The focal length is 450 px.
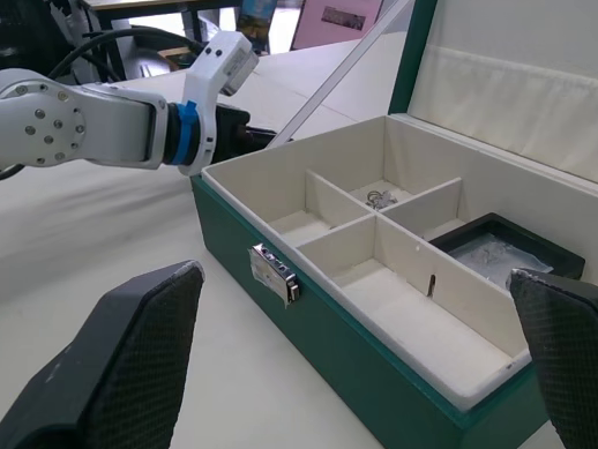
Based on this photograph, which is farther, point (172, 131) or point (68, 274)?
point (172, 131)

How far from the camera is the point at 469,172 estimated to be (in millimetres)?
314

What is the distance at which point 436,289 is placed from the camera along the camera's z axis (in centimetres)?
25.7

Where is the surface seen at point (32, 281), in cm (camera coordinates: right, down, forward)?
(-18.3, 3.9, 31.4)

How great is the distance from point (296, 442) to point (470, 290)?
118mm

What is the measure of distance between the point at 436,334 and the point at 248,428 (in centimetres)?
11.1

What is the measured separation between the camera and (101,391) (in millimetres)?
59

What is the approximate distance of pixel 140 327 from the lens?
6.9 centimetres

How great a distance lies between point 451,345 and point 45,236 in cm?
31.6

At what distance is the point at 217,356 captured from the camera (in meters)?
0.24

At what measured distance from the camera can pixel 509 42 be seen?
0.31 meters

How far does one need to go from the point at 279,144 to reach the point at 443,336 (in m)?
0.18

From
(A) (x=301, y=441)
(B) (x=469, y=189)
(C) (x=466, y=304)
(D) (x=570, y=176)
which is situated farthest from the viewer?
(B) (x=469, y=189)

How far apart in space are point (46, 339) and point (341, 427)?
0.18 metres

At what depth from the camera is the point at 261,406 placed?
0.21m

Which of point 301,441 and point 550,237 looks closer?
point 301,441

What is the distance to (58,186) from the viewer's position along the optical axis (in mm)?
440

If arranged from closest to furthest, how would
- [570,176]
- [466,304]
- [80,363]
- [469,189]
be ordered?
[80,363], [466,304], [570,176], [469,189]

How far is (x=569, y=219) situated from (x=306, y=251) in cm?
15.8

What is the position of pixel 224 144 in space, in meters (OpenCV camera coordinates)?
(-0.064, -0.067, 0.392)

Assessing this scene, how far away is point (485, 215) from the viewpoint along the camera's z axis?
301 millimetres

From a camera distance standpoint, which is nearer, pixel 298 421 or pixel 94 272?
pixel 298 421

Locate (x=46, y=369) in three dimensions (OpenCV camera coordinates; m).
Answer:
(-0.035, 0.020, 0.063)
